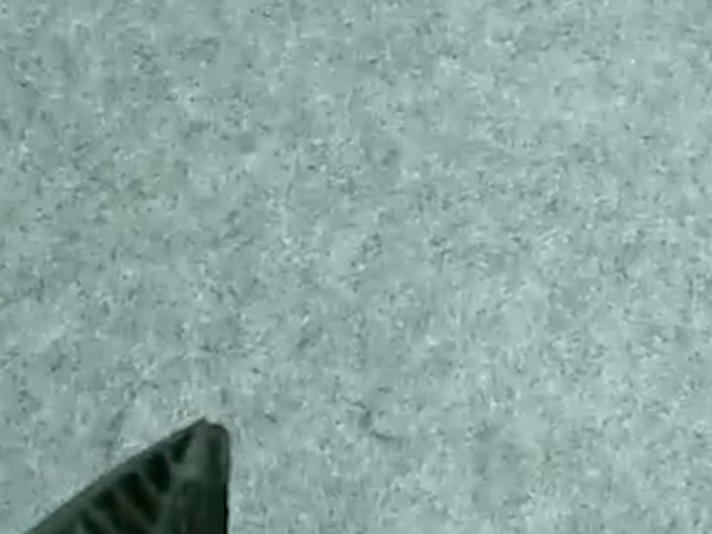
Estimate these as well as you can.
### Checking: how far is the spot at (458, 106) from my camera right now?
~10.8 in

### What distance is the spot at (23, 51) from the camera at?
~9.8 in

### How far apart, point to point, are the spot at (548, 363) and the spot at (576, 207)?
~1.8 in

### Give me the range from the camera to the spot at (36, 396).
~8.4 in

### Find the depth of the spot at (89, 288).
~8.9 in

### What depth does the camera see the spot at (539, 49) at?
~11.4 in

### From the spot at (458, 106), how far is the spot at (23, 51)?
~4.6 in

